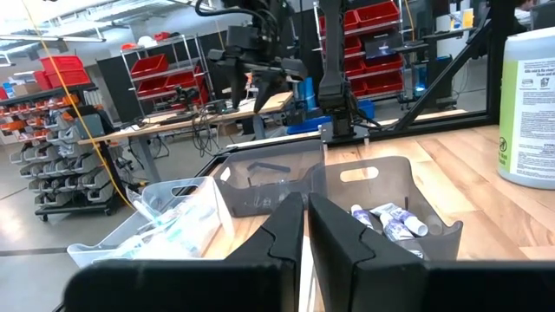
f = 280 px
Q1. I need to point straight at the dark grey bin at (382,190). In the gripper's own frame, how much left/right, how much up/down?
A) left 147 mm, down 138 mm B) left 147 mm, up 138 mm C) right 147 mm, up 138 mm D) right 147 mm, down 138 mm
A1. D)

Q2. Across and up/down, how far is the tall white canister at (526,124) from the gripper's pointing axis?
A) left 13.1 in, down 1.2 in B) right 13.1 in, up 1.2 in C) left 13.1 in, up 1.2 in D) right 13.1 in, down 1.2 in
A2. D)

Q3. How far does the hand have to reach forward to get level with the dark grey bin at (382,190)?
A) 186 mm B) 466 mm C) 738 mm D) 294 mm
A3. D)

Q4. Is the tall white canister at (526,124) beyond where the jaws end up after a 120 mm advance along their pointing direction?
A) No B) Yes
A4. B)

